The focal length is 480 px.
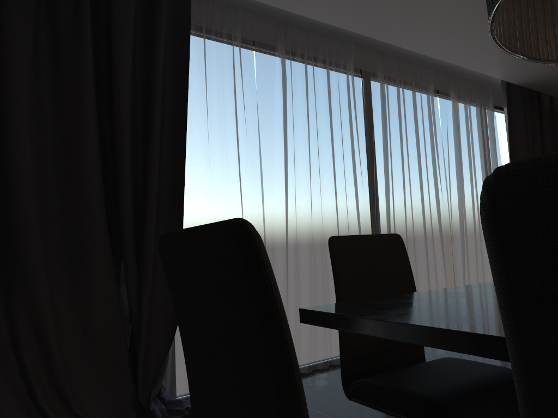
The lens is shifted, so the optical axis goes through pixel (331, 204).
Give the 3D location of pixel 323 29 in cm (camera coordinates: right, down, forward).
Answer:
(-7, -142, 389)

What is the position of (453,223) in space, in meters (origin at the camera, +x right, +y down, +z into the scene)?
(1.25, 0.20, 4.93)

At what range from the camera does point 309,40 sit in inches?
154

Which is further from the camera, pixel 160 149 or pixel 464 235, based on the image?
pixel 464 235

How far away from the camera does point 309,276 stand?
3602mm

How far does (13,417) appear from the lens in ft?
7.04

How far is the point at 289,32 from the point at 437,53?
126 cm

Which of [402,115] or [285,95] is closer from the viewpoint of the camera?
[285,95]

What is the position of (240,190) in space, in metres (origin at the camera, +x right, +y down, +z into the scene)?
(-0.62, -0.10, 3.28)

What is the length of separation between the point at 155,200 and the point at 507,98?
13.0 feet

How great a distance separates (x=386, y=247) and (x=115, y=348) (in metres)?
1.67

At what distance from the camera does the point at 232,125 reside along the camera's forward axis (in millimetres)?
3315

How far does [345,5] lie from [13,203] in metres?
2.24

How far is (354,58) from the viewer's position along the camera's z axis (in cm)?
420

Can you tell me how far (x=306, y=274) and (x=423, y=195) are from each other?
155 centimetres

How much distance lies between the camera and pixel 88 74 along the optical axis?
256 centimetres

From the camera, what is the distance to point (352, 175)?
4.00 metres

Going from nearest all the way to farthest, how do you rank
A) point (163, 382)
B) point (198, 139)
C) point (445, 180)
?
point (163, 382), point (198, 139), point (445, 180)

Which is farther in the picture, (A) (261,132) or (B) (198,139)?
(A) (261,132)

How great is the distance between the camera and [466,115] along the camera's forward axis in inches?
204

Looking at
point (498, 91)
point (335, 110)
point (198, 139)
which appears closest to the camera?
point (198, 139)

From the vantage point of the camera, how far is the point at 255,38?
11.7ft

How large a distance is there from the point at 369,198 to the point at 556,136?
2997mm
